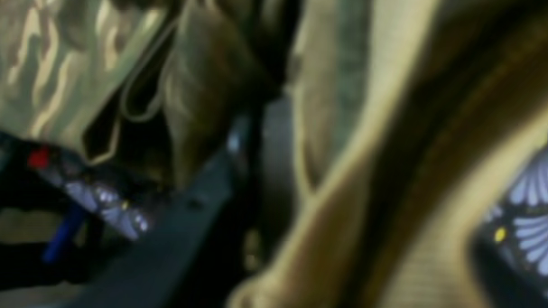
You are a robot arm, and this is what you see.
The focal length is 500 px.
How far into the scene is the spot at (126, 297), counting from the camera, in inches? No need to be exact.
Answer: That's 3 inches.
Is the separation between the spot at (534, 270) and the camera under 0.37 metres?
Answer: yep
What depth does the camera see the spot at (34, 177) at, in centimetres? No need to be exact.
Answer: The camera is 35 centimetres from the spot at (34, 177).
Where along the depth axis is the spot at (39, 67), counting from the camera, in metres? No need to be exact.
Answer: It's 0.31 metres away.
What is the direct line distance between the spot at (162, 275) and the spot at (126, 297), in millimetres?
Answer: Close to 6 millimetres.
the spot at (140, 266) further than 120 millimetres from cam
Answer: nope
